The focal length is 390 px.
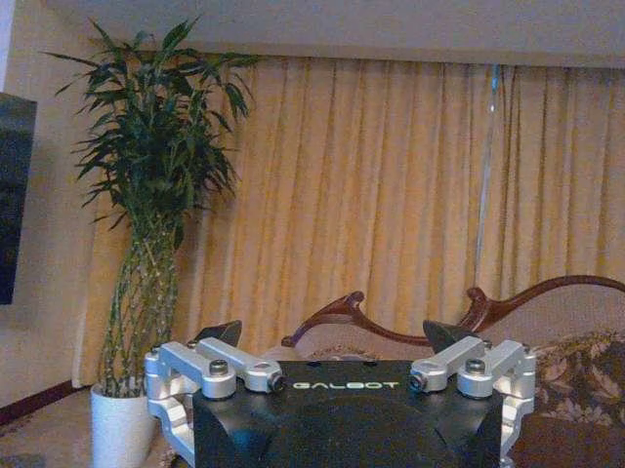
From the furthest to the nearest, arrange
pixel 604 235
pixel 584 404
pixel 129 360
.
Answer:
pixel 604 235, pixel 129 360, pixel 584 404

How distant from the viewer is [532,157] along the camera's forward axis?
2.337 metres

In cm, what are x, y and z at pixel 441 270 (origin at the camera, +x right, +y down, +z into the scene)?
(77.3, 19.2, 232.6)

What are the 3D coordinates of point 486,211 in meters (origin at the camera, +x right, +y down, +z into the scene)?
(1.044, -0.169, 2.318)

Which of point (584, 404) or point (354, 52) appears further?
point (354, 52)

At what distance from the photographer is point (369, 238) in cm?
239.0

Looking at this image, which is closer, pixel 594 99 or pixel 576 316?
pixel 576 316

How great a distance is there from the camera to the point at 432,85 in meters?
2.414

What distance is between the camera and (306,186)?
2459 millimetres

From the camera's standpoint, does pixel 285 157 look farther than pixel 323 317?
Yes

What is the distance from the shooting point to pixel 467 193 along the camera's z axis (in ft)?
7.650

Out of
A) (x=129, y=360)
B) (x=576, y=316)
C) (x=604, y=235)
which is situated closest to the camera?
(x=576, y=316)

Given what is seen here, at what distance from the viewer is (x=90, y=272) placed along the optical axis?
2.553 meters

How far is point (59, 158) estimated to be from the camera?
2.260m

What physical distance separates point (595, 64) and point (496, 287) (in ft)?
4.655

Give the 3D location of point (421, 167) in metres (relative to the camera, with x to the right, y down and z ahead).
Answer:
(0.665, -0.448, 2.387)

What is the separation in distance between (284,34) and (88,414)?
8.166 ft

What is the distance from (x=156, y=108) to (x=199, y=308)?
49.45 inches

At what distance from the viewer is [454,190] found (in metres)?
2.344

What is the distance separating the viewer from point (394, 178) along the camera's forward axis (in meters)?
2.401

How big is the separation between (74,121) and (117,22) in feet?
2.113

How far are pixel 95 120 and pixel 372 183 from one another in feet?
6.056

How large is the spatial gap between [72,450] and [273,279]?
134.3 cm
